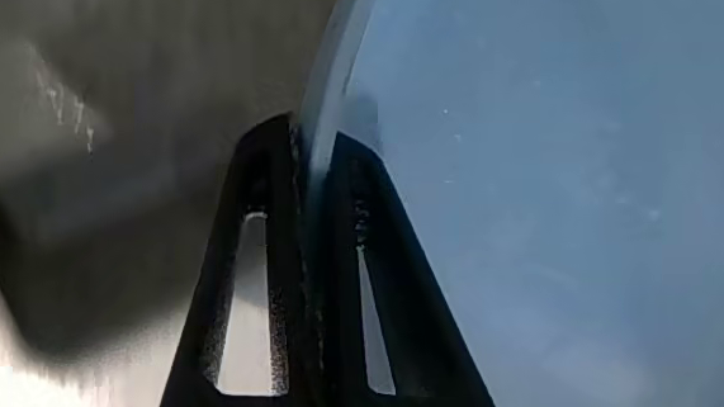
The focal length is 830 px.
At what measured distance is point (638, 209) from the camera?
0.199 metres

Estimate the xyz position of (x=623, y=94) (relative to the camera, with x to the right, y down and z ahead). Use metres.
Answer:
(0.055, -0.024, 0.188)

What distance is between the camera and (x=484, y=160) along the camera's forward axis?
17.2 centimetres

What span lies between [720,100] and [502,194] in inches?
2.50

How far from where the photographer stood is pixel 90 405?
0.940 ft

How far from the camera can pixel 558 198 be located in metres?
0.186

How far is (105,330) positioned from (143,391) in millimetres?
27

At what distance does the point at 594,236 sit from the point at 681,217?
0.026 m

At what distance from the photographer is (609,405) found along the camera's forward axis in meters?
0.206

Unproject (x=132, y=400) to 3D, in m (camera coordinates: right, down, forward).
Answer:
(-0.084, 0.072, 0.293)

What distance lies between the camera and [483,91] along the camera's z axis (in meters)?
0.167

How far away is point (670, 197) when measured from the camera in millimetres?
203

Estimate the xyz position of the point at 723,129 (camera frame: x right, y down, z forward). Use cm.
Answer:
(8.2, -1.7, 20.7)

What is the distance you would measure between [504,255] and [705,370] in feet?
0.238

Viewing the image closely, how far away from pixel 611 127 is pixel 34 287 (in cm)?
19.6

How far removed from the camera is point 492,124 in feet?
0.561

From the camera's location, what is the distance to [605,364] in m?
0.204
